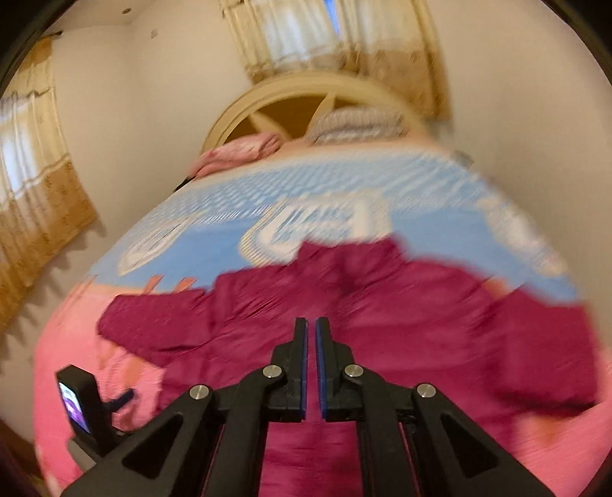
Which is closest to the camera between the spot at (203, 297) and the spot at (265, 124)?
the spot at (203, 297)
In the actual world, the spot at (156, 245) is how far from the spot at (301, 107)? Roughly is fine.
1.4 meters
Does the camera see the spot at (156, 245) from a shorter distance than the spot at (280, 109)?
yes
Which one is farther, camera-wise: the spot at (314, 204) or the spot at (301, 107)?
the spot at (301, 107)
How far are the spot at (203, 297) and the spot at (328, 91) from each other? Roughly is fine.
1.6 meters
